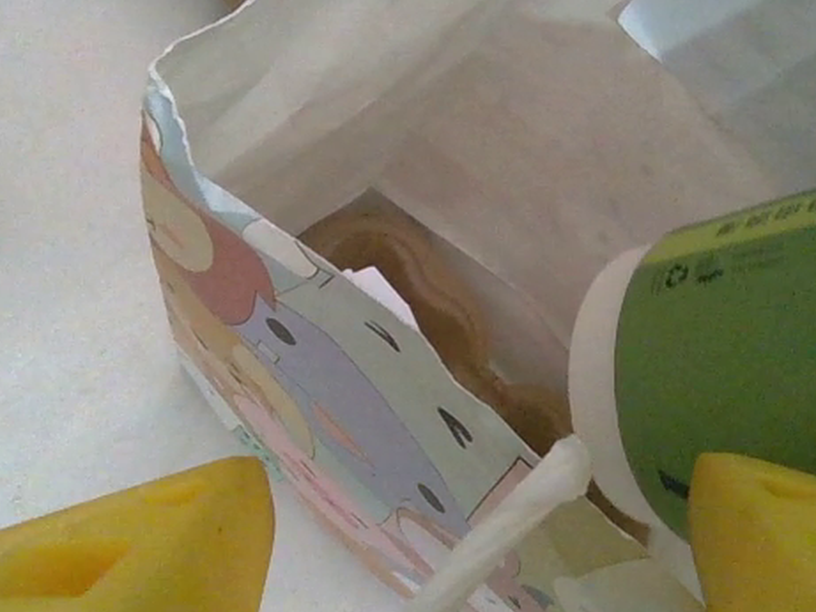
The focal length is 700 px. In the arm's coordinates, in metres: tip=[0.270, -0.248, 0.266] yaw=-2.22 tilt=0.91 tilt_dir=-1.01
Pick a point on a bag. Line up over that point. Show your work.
Bag: pixel (535, 66)
Spot straight below the gripper: (480, 491)
Error right in the picture ≈ 0.044 m
Error up in the picture ≈ 0.115 m
Picture right, in the arm's axes = (cos(yaw), sin(yaw)) = (cos(-2.22), sin(-2.22)) = (-0.605, -0.797)
Picture up, in the arm's axes = (-sin(yaw), cos(yaw)) = (0.797, -0.605)
Move = error right × picture right + error up × picture up = 0.044 × (-0.605, -0.797) + 0.115 × (0.797, -0.605) = (0.065, -0.105) m
Goal = tip + move = (0.270, -0.248) + (0.065, -0.105) = (0.335, -0.353) m
Length of the move = √(0.065² + (-0.105)²) = 0.123 m
Lined up to begin with (within 0.02 m)? 0.123 ≥ 0.02, so no
